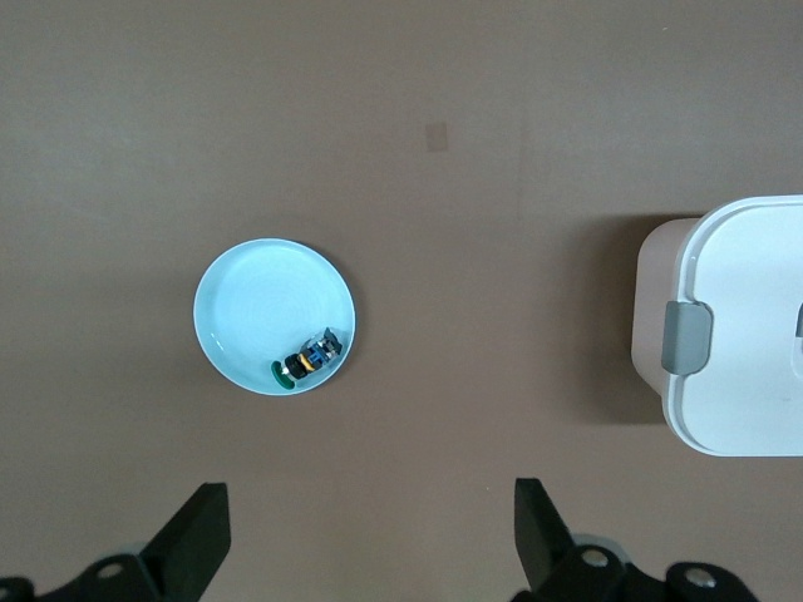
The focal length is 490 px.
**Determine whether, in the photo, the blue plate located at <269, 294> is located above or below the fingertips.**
The blue plate located at <269, 294> appears above the fingertips in the photo.

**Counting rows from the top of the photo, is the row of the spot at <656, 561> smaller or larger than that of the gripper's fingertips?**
The row number is larger for the spot at <656, 561>.

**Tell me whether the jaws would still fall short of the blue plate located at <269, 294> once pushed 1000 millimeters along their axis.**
no

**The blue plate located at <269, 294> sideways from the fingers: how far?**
My estimate is 5.8 inches to the left.

